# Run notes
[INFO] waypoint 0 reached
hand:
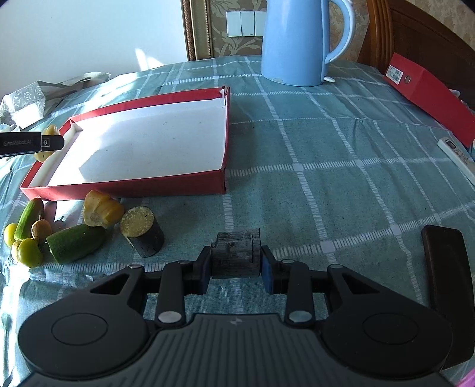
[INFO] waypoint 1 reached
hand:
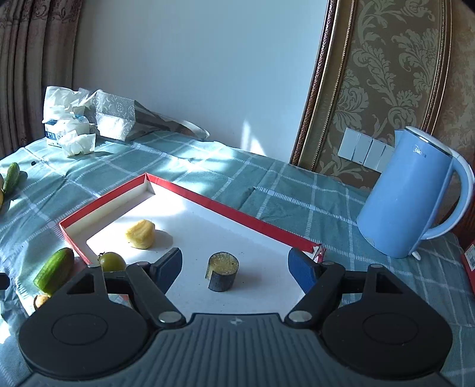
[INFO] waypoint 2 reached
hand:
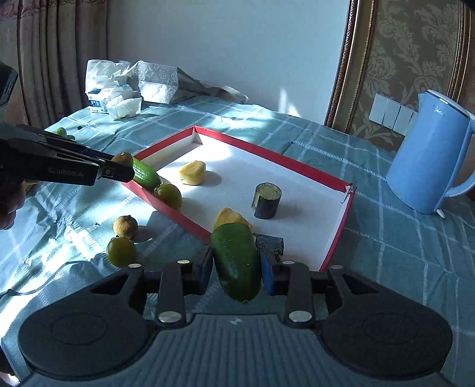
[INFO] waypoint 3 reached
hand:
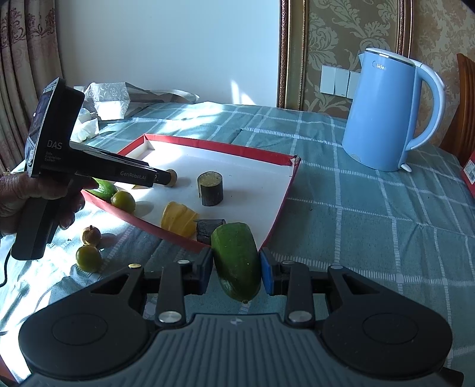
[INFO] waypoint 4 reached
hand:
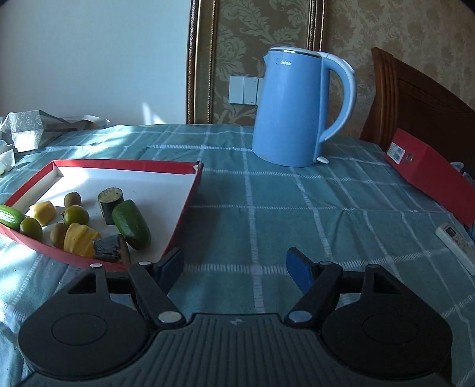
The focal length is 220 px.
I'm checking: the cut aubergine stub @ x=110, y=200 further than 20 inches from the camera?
no
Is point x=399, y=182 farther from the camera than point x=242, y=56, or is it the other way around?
The farther one is point x=242, y=56.
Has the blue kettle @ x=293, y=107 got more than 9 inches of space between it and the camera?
yes
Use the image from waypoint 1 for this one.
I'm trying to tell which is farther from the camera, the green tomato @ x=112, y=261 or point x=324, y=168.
Point x=324, y=168, by depth.
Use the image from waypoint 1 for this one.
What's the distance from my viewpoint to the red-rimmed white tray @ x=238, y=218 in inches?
That's 12.9 inches.
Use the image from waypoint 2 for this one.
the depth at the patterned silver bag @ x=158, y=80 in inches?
Maybe 22.9 inches.
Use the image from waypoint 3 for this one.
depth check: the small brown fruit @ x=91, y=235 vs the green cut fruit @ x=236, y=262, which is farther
The small brown fruit sits farther back.
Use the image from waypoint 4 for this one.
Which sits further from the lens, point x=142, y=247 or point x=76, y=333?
Point x=142, y=247, I'd say.
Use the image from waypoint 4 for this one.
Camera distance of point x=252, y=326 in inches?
That's 2.1 inches.
